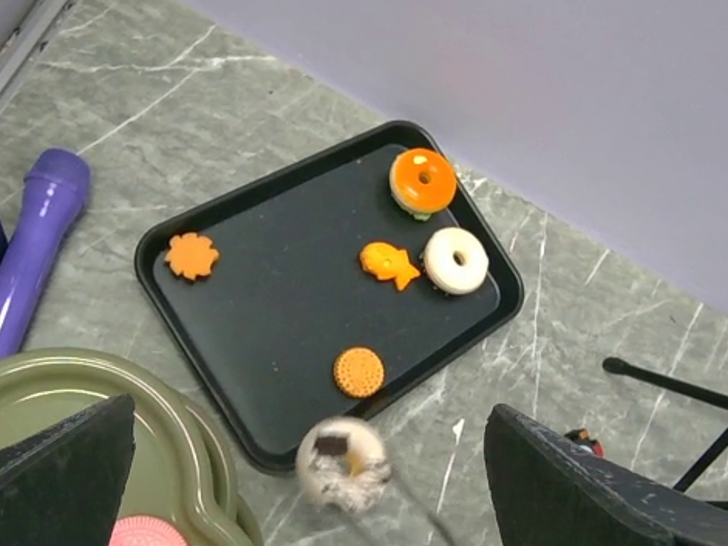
Which word, right or left, makes 'the orange flower cookie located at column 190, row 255 is not to the ___ of the gripper' true from the camera's view? -> right
When laying out callouts, which side of the orange flower cookie, left or right, is farther from the gripper? -> left
